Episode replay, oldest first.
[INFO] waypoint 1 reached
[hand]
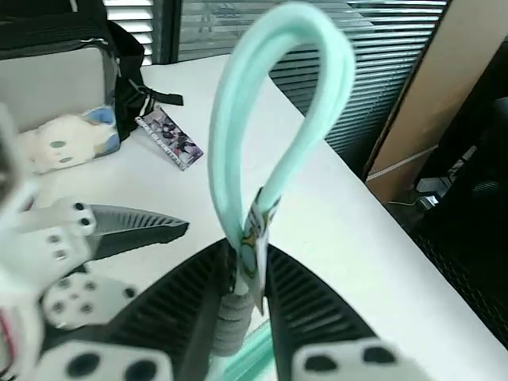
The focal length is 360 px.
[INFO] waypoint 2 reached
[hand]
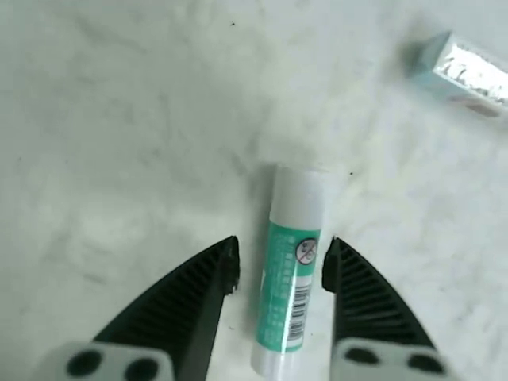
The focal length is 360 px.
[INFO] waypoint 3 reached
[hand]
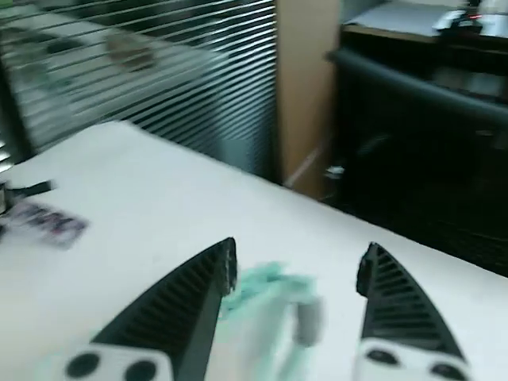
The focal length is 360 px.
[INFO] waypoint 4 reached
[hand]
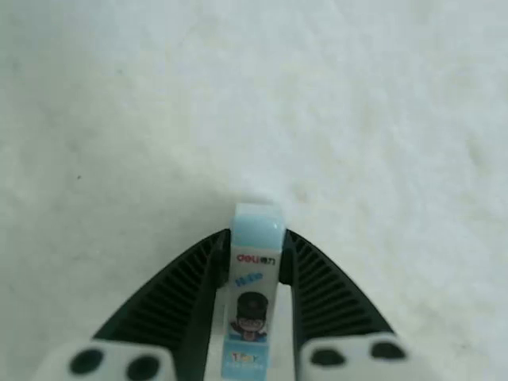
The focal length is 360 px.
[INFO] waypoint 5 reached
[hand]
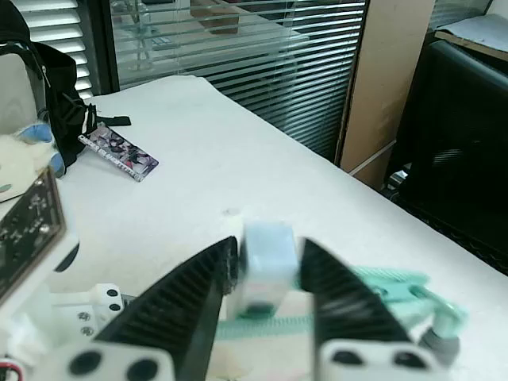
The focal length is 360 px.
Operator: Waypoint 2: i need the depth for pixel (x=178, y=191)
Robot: 14.8 centimeters
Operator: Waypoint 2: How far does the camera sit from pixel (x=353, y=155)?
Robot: 15.2 centimeters
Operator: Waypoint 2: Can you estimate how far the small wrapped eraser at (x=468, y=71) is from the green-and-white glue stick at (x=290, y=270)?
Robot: 10.7 centimeters
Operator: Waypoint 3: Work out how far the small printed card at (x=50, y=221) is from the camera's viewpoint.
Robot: 47.9 centimeters
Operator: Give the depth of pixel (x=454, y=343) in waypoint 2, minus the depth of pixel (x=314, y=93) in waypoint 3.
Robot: -102.3 centimeters
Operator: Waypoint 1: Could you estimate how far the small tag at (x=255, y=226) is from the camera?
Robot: 11.8 centimeters
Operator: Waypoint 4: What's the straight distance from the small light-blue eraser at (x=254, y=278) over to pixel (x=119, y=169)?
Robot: 7.0 centimeters
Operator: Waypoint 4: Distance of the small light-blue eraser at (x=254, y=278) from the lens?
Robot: 12.7 centimeters
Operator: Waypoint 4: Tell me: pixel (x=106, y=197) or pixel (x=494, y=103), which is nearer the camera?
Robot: pixel (x=494, y=103)
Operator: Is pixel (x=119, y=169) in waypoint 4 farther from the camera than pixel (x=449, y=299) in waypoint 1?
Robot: no
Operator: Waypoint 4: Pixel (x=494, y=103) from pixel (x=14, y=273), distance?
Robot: 21.4 centimeters
